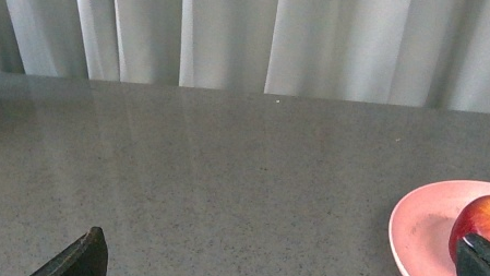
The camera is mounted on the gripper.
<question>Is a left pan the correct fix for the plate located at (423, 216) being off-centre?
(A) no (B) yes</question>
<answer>(A)</answer>
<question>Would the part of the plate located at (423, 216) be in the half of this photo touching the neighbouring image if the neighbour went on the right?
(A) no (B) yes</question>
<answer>(B)</answer>
